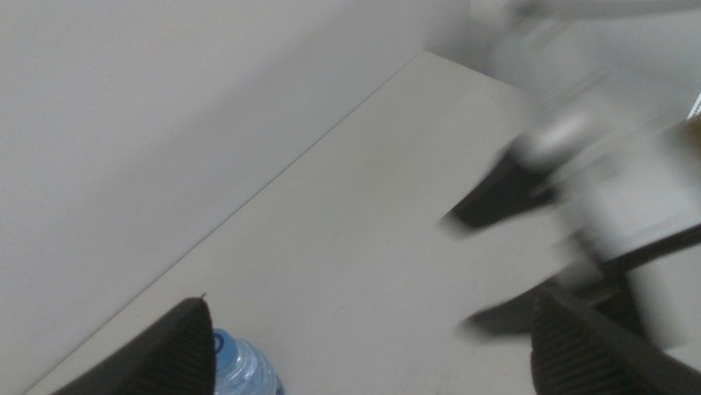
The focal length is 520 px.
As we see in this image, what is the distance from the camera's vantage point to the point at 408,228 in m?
0.68

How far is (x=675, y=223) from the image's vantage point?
22.9 cm

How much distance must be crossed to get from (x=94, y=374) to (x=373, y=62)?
2.485 feet

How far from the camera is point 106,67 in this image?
0.48 meters

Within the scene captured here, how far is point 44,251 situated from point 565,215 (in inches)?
19.16

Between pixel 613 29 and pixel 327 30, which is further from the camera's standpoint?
pixel 613 29

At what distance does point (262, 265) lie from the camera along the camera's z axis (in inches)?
26.44

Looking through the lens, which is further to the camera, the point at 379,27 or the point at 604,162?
the point at 379,27

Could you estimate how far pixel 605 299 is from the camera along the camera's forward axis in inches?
9.78

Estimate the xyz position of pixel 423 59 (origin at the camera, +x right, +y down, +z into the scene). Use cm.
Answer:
(12.2, -23.1, 87.5)

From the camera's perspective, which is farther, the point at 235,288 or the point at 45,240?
the point at 235,288

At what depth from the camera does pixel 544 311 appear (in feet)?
0.36

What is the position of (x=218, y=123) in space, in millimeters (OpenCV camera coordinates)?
(-155, -88, 617)

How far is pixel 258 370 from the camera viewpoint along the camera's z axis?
47.3 cm

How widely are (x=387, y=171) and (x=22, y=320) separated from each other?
1.529 ft

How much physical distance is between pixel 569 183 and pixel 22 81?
419 millimetres

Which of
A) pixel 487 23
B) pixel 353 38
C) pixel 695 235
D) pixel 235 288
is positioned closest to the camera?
pixel 695 235

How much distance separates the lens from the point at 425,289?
619mm

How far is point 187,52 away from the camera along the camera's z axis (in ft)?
1.76

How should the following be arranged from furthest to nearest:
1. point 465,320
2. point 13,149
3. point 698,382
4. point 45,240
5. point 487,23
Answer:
point 487,23 > point 465,320 > point 45,240 > point 13,149 > point 698,382

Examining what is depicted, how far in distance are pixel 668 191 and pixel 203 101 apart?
0.48 metres

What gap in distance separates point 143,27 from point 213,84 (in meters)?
0.11

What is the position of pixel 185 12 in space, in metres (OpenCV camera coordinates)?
(-0.160, -0.179, 0.509)
